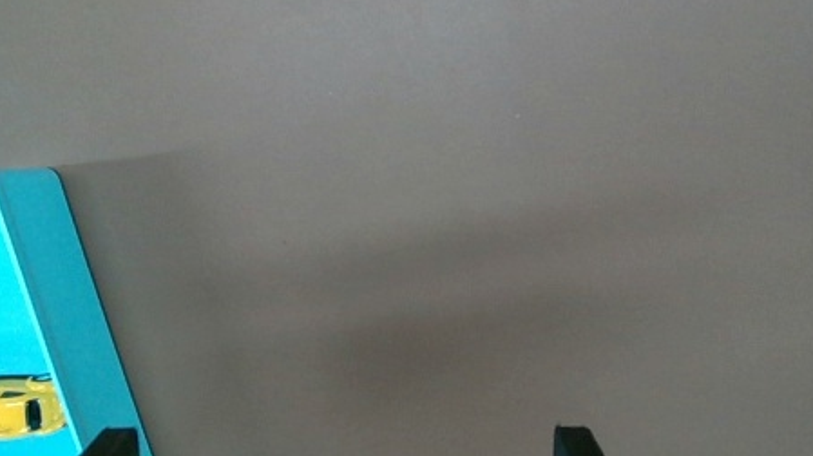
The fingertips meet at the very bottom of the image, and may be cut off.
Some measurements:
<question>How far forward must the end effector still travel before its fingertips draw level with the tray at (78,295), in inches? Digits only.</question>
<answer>14.7</answer>
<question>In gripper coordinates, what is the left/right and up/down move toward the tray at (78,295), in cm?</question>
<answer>23.5 left and 6.5 down</answer>
